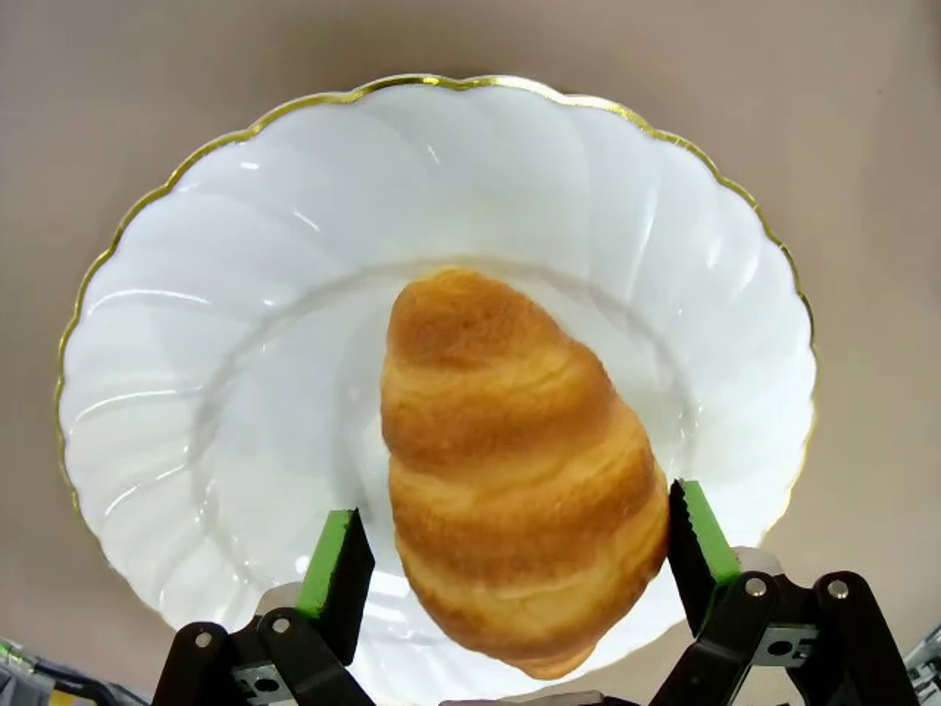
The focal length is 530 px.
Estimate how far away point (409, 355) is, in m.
0.101
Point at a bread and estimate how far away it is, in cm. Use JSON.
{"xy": [507, 456], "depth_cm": 10.1}
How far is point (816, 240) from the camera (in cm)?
12.8
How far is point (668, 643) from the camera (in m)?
0.229
